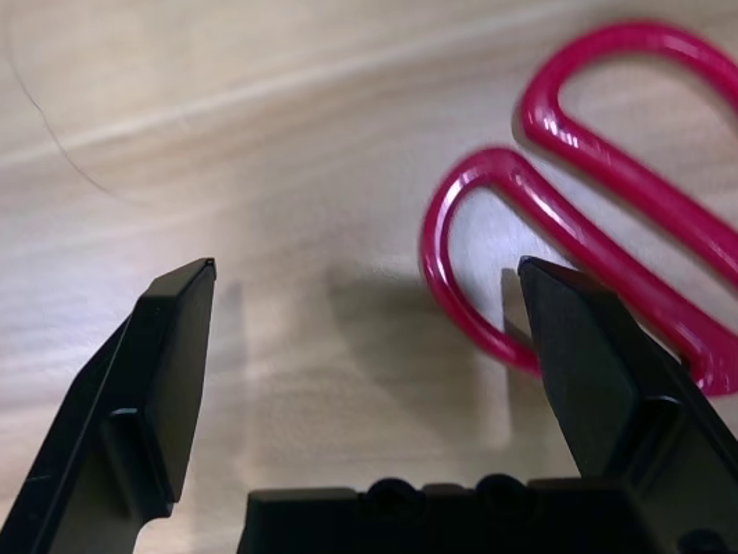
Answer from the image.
Ranking the scissors at (x=667, y=207) and pixel (x=6, y=333) by depth, the farther comes out as pixel (x=6, y=333).
Looking through the camera, pixel (x=114, y=31) is about 164 mm away.
Pixel (x=618, y=188) appears at a camera distance of 138 mm.
The distance from the camera to pixel (x=587, y=54) is 138 mm.
The camera sees pixel (x=232, y=57) at a depth of 156 mm.
The picture puts pixel (x=289, y=479) at a depth of 151 mm.
The range from the camera to pixel (x=475, y=182) is 142 mm.
